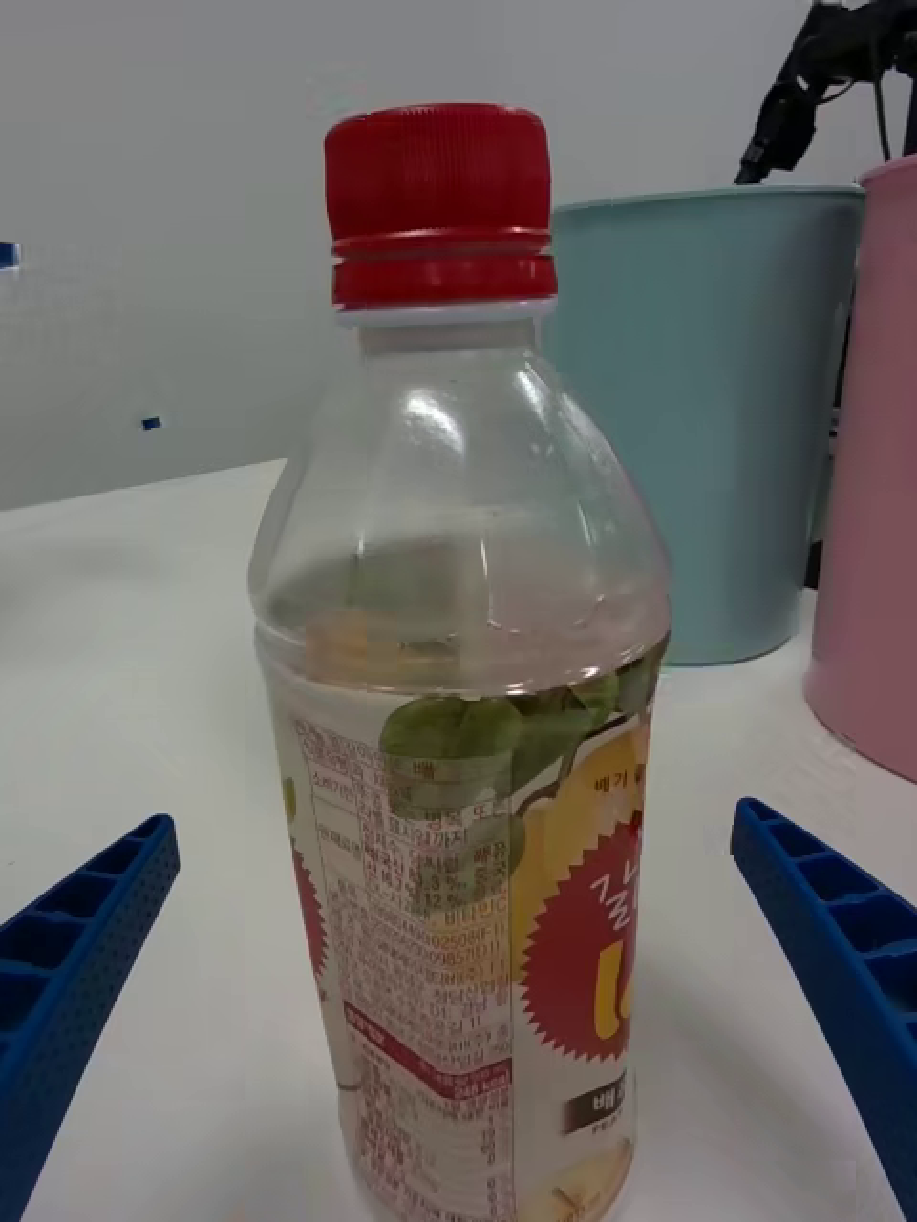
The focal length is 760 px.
Give your best guess for how wide the red cap is. Answer in cm. A rough figure will do. -> 3 cm.
Between the bottle located at [459, 638] and the red cap located at [449, 201], how far is it in cm? A rough figure will do. -> 5 cm.
In this picture, how far from the camera is the bottle in cm? A rough figure will do. -> 10 cm.
Estimate depth: the blue bin. Answer in cm. A rough figure will do. -> 33 cm.
